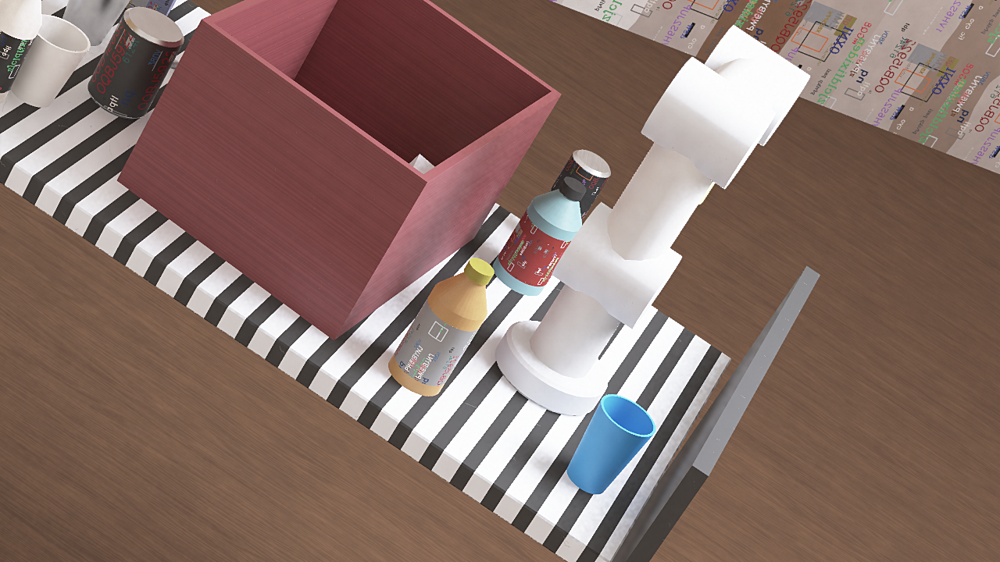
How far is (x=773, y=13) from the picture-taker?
640.4 cm

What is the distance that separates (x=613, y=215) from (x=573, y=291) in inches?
3.98

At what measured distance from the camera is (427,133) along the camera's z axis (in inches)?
127.88

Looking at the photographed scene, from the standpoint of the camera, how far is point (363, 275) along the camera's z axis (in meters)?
2.89

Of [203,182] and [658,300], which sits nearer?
[203,182]

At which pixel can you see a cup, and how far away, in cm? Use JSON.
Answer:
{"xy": [50, 62], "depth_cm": 297.1}

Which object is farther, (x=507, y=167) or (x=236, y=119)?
(x=507, y=167)

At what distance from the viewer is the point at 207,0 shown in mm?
5376

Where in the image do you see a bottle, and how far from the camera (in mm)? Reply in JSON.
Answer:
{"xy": [442, 330], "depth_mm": 2882}

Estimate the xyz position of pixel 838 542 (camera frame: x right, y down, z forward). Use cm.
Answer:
(60.9, 47.2, 488.0)

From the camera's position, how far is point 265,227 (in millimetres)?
2915

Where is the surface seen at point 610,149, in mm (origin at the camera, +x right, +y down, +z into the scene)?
(235, -280, 5762)

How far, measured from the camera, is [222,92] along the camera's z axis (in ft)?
9.47

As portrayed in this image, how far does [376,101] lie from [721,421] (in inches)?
25.90

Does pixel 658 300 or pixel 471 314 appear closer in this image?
pixel 471 314

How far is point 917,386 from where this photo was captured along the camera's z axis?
5573mm

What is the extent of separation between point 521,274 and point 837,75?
3.46m

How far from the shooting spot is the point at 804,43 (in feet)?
21.23

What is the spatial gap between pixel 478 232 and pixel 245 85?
509 millimetres
